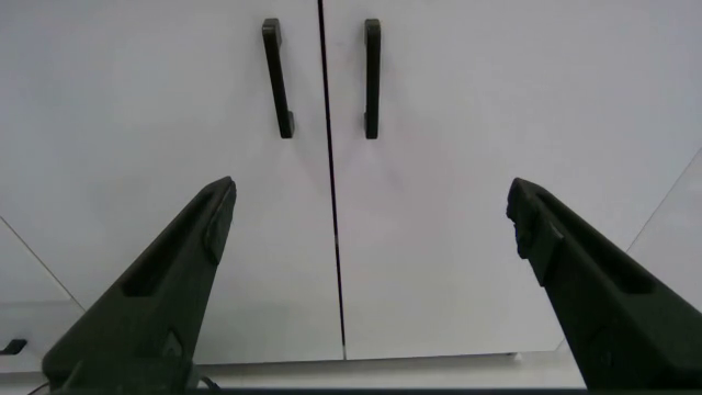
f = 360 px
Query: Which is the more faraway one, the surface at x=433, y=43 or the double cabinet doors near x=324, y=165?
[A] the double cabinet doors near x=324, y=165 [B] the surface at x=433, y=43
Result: A
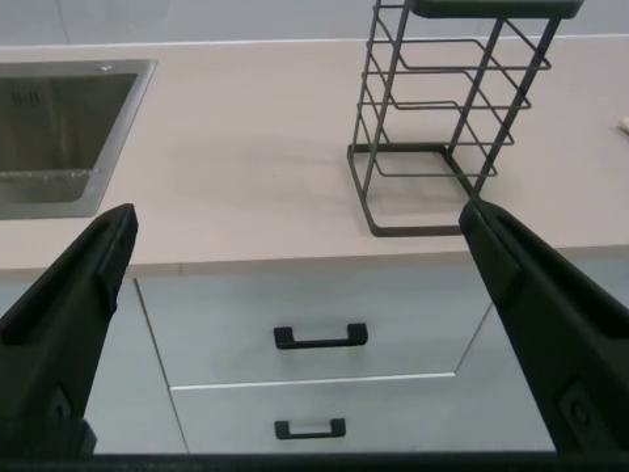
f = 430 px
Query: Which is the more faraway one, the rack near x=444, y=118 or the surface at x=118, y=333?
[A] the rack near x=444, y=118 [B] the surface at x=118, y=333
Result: A
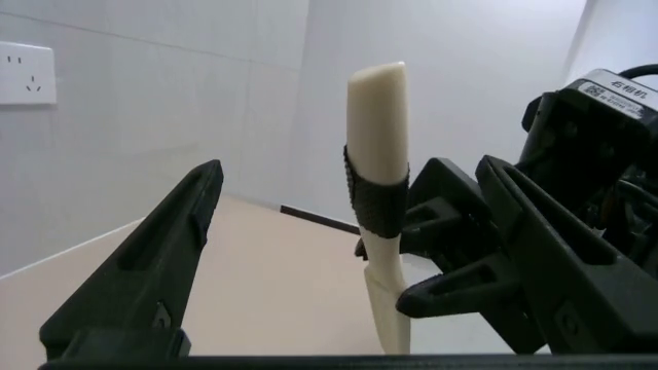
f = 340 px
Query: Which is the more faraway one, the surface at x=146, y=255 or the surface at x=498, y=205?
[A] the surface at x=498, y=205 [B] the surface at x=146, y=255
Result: A
